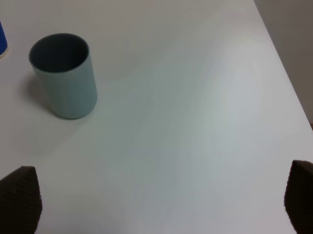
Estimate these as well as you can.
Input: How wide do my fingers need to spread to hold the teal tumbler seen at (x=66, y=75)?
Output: about 6.2 cm
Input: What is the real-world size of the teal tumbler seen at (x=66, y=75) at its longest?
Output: about 10.9 cm
